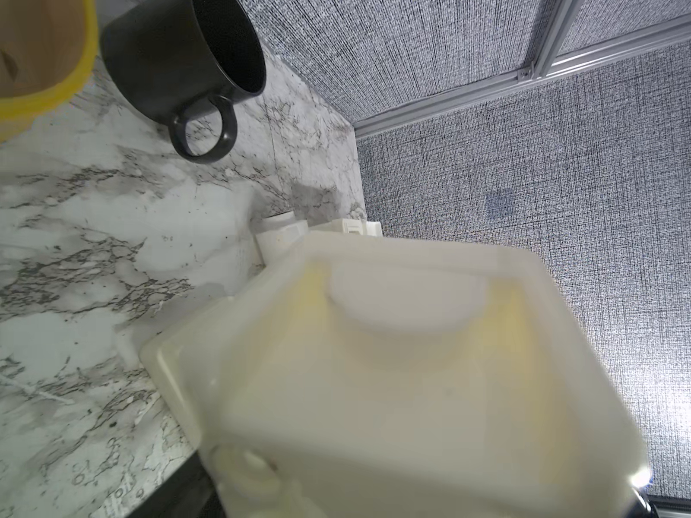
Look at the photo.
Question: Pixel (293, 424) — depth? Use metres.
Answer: 0.067 m.

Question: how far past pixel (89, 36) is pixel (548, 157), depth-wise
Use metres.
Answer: 0.475 m.

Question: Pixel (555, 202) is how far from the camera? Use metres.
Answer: 0.655 m.

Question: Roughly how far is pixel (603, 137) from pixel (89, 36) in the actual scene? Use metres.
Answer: 0.854 m.

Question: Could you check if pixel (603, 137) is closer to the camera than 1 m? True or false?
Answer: True.

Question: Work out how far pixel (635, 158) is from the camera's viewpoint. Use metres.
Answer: 0.587 m.

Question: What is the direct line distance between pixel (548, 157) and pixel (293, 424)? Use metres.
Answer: 0.813 m.

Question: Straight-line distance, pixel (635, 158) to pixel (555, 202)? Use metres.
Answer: 0.172 m.

